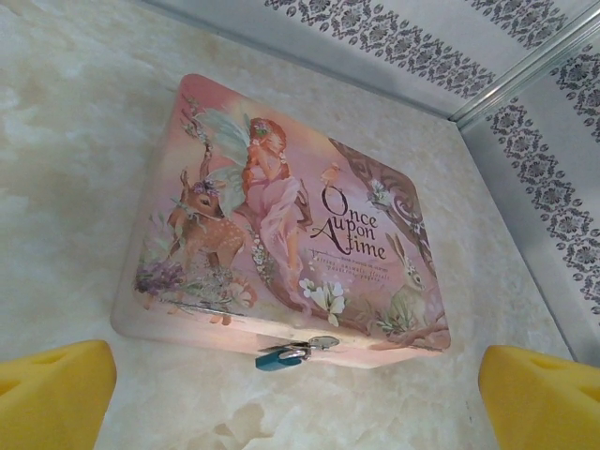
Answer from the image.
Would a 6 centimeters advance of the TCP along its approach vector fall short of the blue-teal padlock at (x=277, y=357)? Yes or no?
Yes
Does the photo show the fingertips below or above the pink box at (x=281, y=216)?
Below
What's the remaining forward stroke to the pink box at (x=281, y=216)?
About 16.4 centimeters
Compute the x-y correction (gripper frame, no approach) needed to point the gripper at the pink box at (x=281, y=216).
Left by 1.0 centimeters, then down by 3.3 centimeters
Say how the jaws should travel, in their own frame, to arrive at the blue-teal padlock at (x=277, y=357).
Left by 1.4 centimeters, then down by 12.5 centimeters, then forward by 12.5 centimeters
